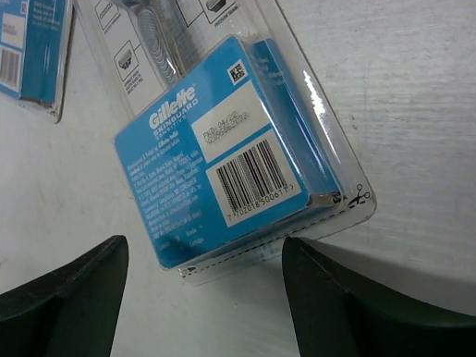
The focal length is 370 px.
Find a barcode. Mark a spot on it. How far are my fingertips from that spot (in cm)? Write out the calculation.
Where the fingertips would meet: pixel (198, 239), depth ≈ 14.9 cm
Barcode: pixel (9, 58), depth ≈ 23.8 cm
Ahead = object depth - fingertip depth = 23.8 - 14.9 = 8.9 cm
Right of the fingertips ≈ -12.7 cm
Down from the fingertips ≈ -10.8 cm
Distance = √(ahead² + right² + down²) = √(8.9² + (-12.7)² + (-10.8)²) = 18.9 cm
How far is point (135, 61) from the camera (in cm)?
19.6
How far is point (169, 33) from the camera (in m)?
0.179
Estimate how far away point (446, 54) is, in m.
0.112
